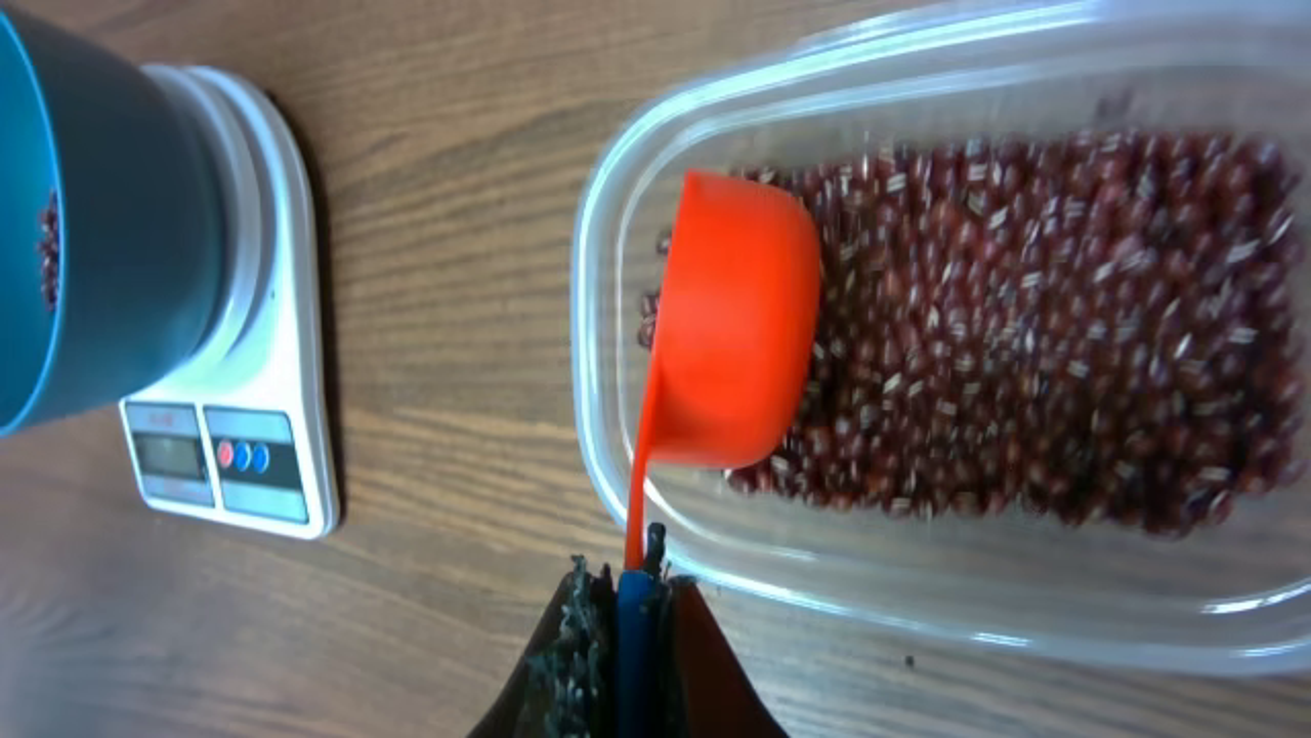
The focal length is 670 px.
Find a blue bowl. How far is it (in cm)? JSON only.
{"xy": [103, 146], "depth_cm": 22.1}
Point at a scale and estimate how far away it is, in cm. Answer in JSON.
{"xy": [226, 423], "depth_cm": 31.9}
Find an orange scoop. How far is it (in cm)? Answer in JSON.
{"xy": [740, 290], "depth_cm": 13.1}
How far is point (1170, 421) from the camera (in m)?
0.144
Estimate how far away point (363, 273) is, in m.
0.299
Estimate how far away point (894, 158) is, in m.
0.164
